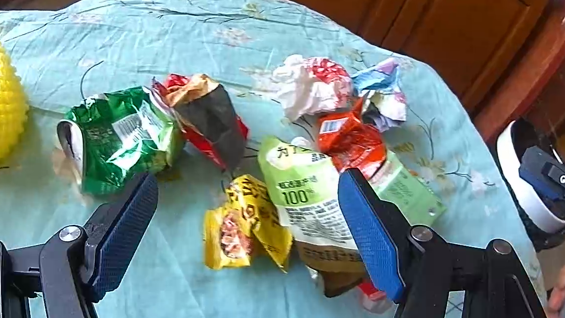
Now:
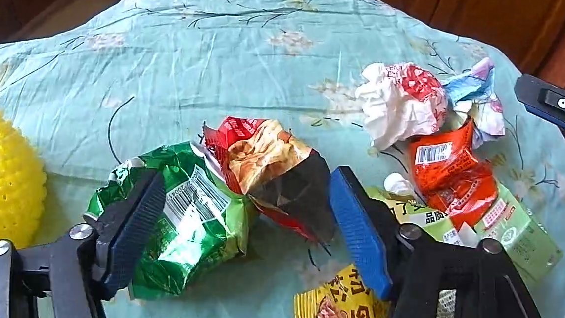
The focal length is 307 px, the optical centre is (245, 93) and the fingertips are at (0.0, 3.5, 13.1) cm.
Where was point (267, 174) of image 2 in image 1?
[187, 96]
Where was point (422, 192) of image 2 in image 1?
[322, 153]
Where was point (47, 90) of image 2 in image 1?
[36, 49]
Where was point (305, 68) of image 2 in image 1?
[241, 56]
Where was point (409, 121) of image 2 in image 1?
[315, 97]
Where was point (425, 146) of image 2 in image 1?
[329, 121]
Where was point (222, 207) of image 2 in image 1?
[158, 131]
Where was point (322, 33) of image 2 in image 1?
[263, 35]
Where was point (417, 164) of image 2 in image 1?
[321, 134]
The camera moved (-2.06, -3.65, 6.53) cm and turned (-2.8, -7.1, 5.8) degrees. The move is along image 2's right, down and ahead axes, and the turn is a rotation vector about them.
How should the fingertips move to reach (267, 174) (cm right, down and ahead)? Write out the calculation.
Same point in image 1: (187, 96)
Lens distortion: small
Corrected for the turn = (187, 96) rotated by (2.8, 7.1, -5.8) degrees = (225, 85)
Shift in y = 85 - 174 = -89 px
Pixels from centre = 85 - 93 = -8 px
Depth = (focal length * move down - pixels from centre * move ahead) / shift = (307 * (-3.65) - (-8) * 6.53) / (-89) = (-1120.55 - (-52.24)) / (-89) = -1068.31 / (-89) = 12.0 cm
Right of the camera = (x - centre x) * depth / focal length = (267 - 245) * 12.0 / 307 = 0.9 cm
Down from the camera = (y - centre y) * depth / focal length = (174 - 93) * 12.0 / 307 = 3.2 cm
From the fingertips = (right, down, depth) - fingertips = (0.9, 3.2, 12.0) - (0.0, 3.5, 13.1) = (0.9, -0.3, -1.1) cm
If I closed now, would that point be between the fingertips? yes
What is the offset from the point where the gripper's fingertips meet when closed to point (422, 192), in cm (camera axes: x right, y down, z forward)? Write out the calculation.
Same point in image 1: (322, 153)
Lens distortion: too large to triangulate
Depth by eye: about 17.1 cm
Right of the camera: about 11.8 cm
Down from the camera: about 6.6 cm
From the fingertips = (right, down, depth) - fingertips = (11.8, 6.6, 17.1) - (0.0, 3.5, 13.1) = (11.8, 3.1, 4.0) cm
If I closed now, would that point be between the fingertips? no
